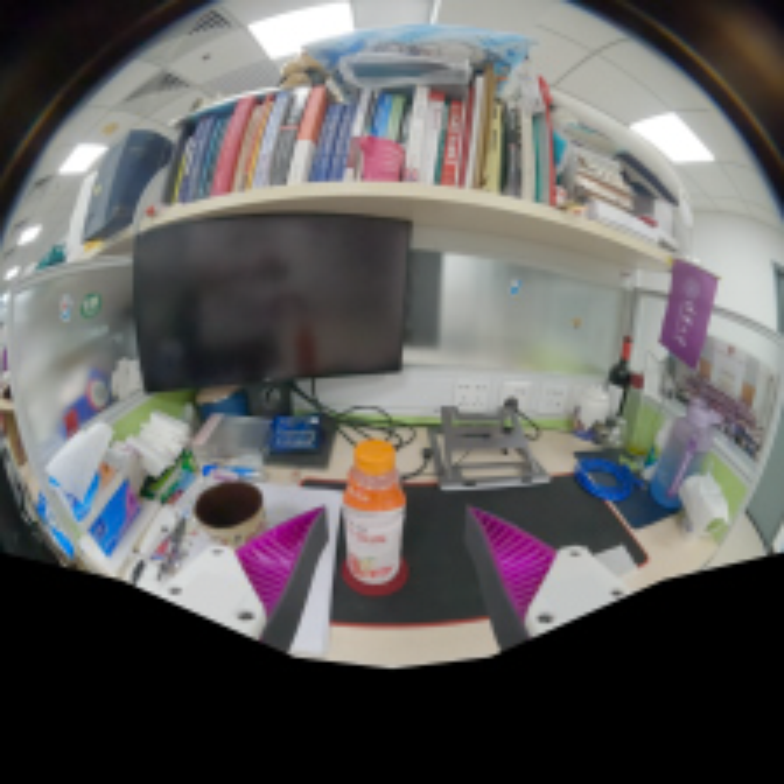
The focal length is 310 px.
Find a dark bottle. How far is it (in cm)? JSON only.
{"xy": [617, 379], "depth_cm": 65.5}
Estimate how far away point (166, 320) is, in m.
0.444
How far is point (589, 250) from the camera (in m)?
0.532
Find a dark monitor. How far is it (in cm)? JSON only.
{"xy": [246, 299], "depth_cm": 49.8}
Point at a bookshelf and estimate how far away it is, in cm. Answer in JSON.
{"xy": [460, 211], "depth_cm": 43.6}
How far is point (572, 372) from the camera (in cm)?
74.4
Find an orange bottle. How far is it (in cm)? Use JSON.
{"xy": [372, 502], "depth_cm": 27.6}
